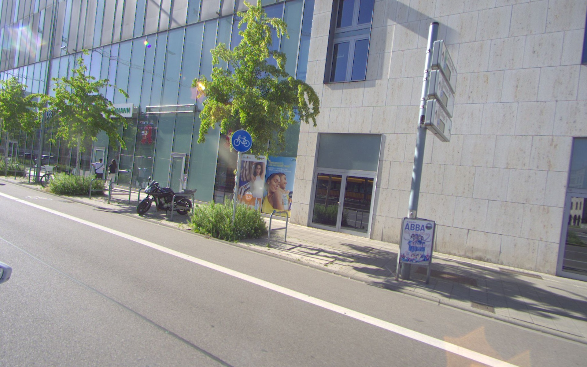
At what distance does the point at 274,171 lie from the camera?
511 inches

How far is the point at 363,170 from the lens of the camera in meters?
10.8

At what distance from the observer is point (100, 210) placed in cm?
1068

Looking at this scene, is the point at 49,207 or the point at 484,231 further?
the point at 49,207

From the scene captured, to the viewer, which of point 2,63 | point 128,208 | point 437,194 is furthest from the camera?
point 2,63

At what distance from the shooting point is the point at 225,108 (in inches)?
331

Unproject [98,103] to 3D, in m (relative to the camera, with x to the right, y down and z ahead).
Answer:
(-8.60, -3.69, 13.18)

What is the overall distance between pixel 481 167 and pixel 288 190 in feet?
22.5

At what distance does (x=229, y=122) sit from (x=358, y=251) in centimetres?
505

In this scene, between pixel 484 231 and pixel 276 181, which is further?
pixel 276 181

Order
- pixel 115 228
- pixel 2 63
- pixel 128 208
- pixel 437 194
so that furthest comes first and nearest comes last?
pixel 2 63, pixel 128 208, pixel 437 194, pixel 115 228

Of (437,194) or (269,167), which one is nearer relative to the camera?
(437,194)

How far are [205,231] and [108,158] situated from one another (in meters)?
15.2

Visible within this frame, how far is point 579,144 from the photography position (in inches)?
311

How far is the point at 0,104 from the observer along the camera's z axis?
1892 centimetres

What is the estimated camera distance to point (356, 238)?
33.5ft

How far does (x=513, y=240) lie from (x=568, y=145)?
2.76m

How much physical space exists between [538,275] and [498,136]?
375 cm

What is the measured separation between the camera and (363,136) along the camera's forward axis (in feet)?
35.6

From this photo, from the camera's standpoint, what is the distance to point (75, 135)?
49.6 ft

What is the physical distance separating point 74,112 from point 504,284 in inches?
683

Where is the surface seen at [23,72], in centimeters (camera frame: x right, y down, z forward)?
(-2522, -1063, 2799)

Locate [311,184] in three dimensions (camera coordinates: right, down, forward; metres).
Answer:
(0.66, -0.26, 11.72)
